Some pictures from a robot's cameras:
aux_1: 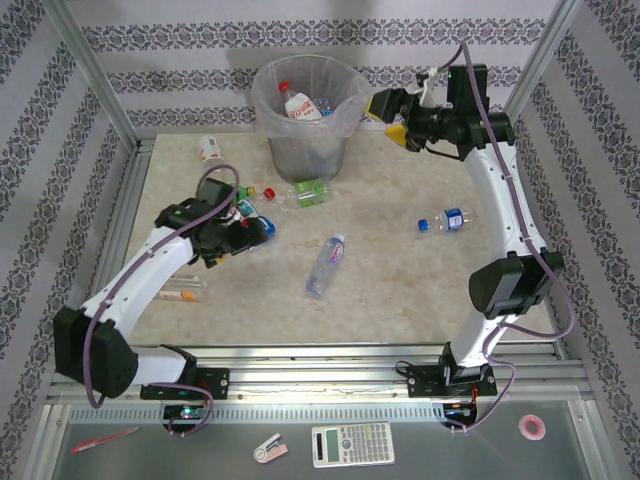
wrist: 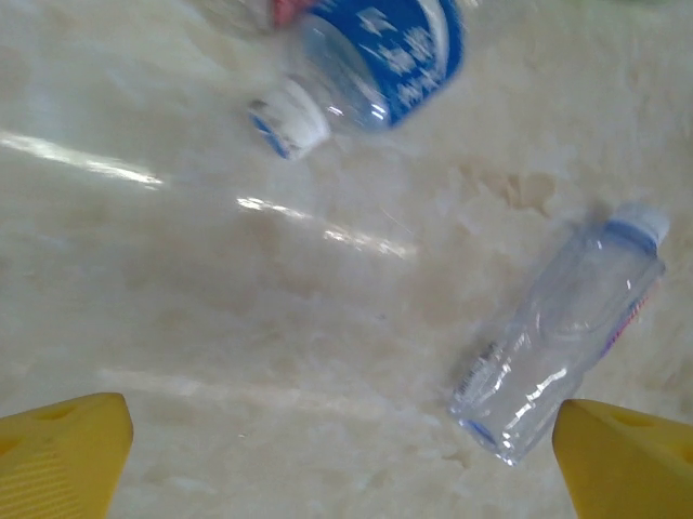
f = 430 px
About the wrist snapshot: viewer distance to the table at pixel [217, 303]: 225 millimeters
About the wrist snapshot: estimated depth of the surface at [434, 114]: 243 millimeters
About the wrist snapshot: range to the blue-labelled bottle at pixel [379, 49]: 163 millimeters
